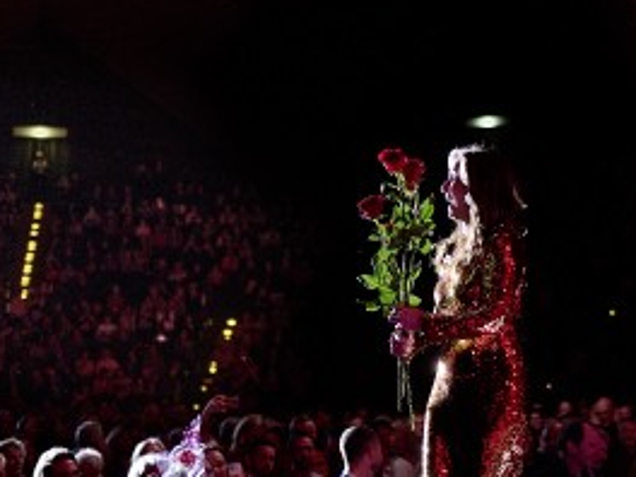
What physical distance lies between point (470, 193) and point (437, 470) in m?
1.07

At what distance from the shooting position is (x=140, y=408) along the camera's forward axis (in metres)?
12.8

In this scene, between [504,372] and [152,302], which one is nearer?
[504,372]

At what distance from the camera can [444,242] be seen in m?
4.59

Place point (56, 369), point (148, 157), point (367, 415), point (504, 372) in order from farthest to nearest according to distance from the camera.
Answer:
point (148, 157)
point (56, 369)
point (367, 415)
point (504, 372)

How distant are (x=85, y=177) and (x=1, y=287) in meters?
3.84

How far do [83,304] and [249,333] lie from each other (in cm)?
226

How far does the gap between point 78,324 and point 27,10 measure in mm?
6131

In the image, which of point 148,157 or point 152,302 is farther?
point 148,157

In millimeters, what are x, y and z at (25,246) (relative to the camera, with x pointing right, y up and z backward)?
(-4098, -130, -16582)

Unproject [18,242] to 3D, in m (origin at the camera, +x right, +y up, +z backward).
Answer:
(-4.22, -0.06, -16.67)

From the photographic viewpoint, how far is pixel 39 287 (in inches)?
615

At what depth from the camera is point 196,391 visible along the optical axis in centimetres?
1409

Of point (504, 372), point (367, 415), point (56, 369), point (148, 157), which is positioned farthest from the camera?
point (148, 157)

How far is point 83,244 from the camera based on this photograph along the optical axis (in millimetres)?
16811

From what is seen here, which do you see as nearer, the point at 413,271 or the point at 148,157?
the point at 413,271

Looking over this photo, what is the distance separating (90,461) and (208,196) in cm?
1217

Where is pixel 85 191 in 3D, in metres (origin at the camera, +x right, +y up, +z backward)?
(-3.60, 0.72, -18.31)

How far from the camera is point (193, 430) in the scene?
4.47 meters

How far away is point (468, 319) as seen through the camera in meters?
4.25

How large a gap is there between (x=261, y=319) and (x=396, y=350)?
11.1 metres

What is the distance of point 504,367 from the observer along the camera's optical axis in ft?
14.4

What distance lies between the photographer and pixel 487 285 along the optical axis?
434cm
